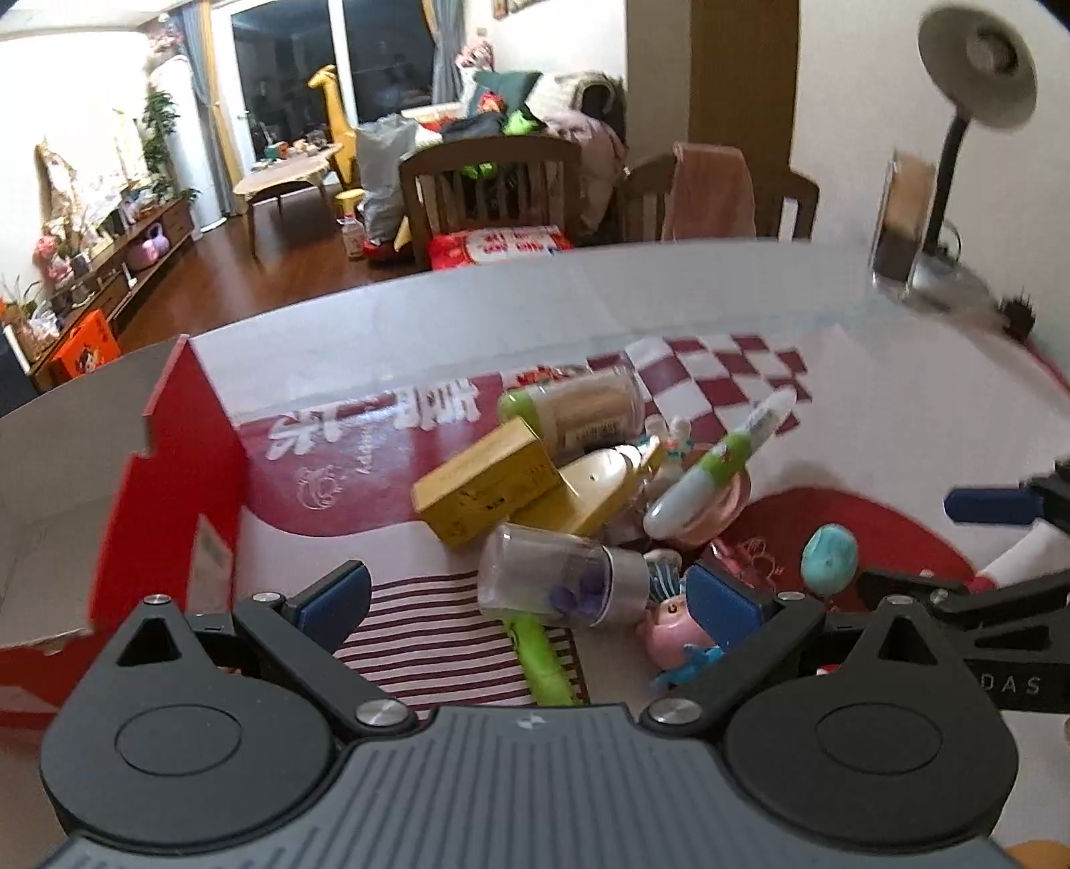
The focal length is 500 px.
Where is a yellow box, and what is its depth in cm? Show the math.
Pixel: (507, 468)
Opposite edges: (425, 521), (544, 446)
Apparent size = √((544 − 425)² + (521 − 446)²) = 141 px
Actual size ≈ 7.0 cm
Depth = focal length × actual size ÷ apparent size = 500 × 7.0 ÷ 141 = 24.8 cm
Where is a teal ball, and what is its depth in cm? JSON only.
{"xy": [830, 556], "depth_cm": 21.4}
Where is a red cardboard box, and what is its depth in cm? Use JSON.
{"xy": [113, 456], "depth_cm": 28.3}
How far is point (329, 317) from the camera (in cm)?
46.7
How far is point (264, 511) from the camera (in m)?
0.291
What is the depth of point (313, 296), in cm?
217.7
